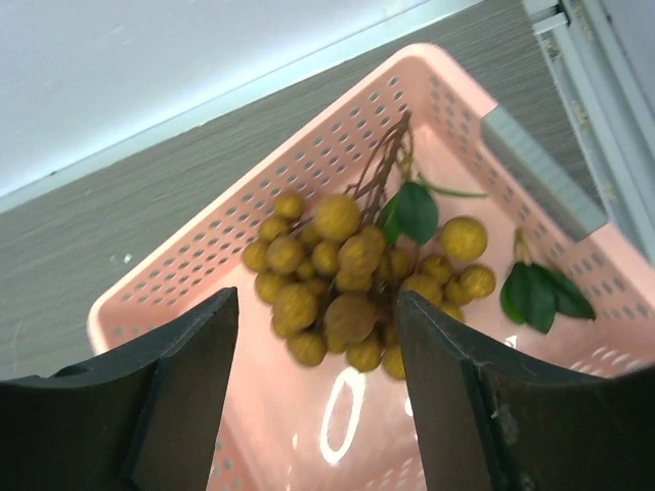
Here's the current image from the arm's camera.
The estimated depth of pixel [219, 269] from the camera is 329 millimeters.
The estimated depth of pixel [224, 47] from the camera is 355 millimeters.
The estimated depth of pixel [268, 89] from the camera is 371 millimeters.
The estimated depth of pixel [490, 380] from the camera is 69 millimeters.
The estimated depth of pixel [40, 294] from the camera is 423 millimeters.
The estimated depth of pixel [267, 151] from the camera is 353 millimeters.
